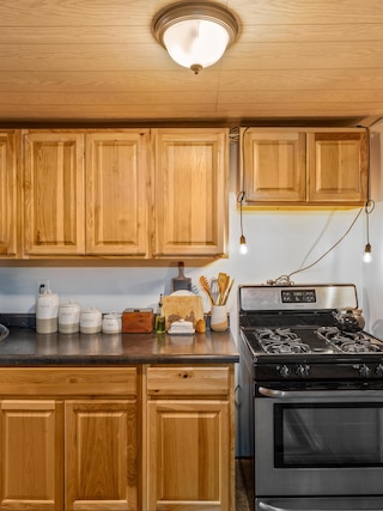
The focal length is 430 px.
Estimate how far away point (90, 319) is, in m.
2.518
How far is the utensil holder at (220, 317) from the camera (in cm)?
258.8
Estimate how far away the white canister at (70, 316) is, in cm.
251.2
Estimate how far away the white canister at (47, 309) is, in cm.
252.7
